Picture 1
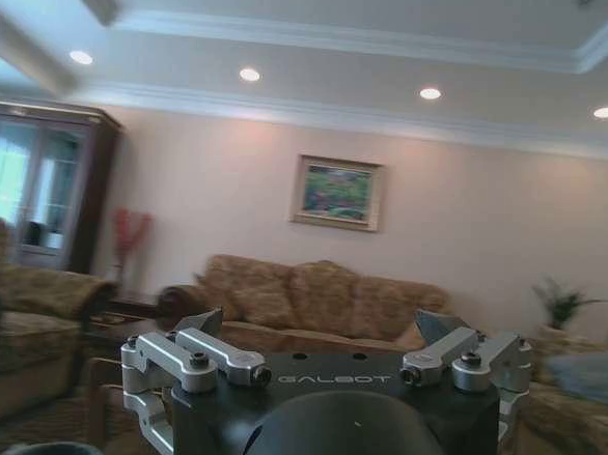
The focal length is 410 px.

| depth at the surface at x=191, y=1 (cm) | 281 |
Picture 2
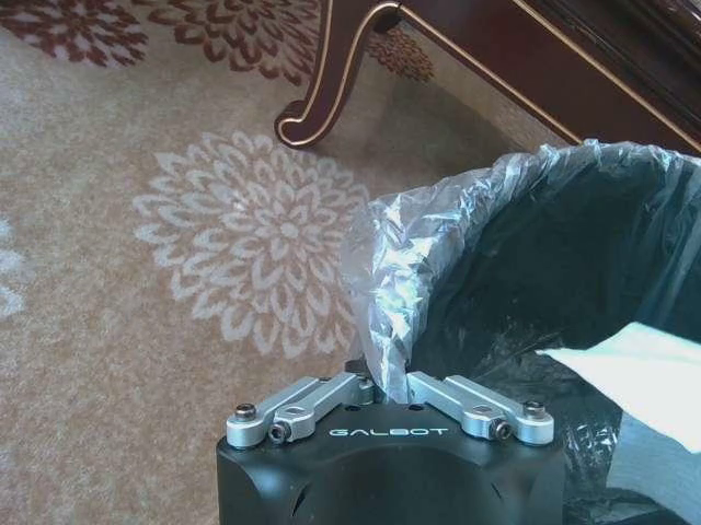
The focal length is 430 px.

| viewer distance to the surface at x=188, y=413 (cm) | 49 |
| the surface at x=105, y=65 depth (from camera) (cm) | 71 |
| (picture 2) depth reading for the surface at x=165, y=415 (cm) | 48 |
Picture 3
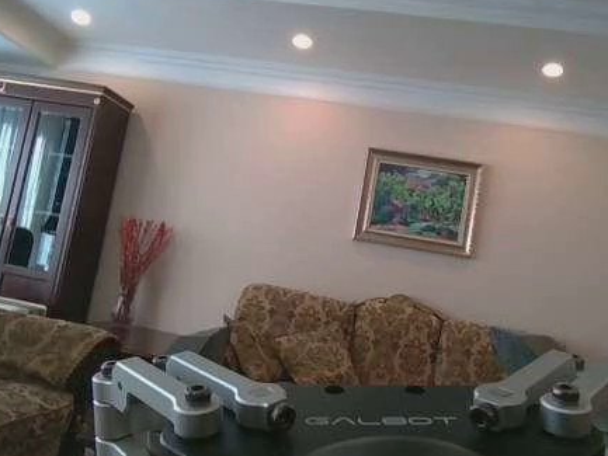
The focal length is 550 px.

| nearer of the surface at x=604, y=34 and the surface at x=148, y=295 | surface at x=604, y=34 |
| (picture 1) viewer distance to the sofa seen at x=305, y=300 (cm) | 336 |
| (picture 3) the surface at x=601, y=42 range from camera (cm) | 276 |
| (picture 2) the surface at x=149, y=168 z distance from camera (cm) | 64 |
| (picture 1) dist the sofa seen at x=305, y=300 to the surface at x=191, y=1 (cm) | 239 |
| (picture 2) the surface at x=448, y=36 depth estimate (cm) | 61 |
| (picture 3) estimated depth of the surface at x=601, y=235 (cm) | 350 |
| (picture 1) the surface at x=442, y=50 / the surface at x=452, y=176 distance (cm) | 127 |
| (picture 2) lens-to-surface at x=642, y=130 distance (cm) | 63 |
